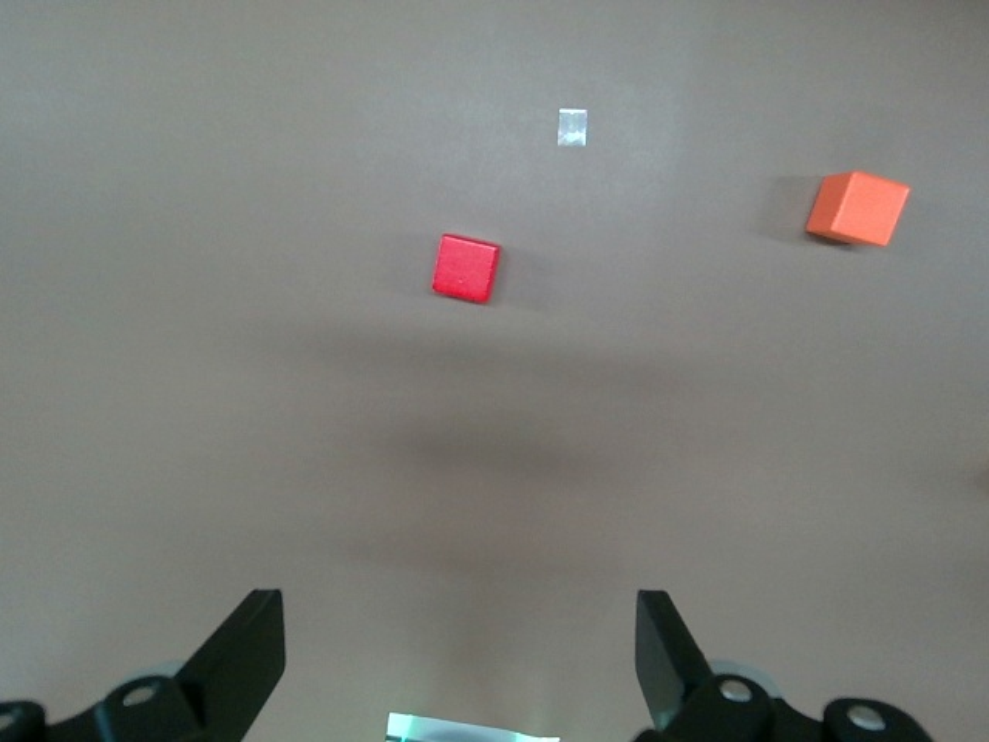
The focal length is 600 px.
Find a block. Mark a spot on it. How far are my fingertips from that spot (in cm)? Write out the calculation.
Where the fingertips would meet: pixel (461, 604), depth ≈ 16.4 cm
Block: pixel (856, 209), depth ≈ 47.6 cm
Forward = object depth - fingertip depth = 47.6 - 16.4 = 31.2 cm
Right of the fingertips ≈ 29.7 cm
Down from the fingertips ≈ -19.7 cm
Total distance = √(forward² + right² + down²) = √(31.2² + 29.7² + (-19.7)²) = 47.4 cm
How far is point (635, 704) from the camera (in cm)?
66.3
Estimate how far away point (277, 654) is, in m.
0.148
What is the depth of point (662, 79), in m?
0.503
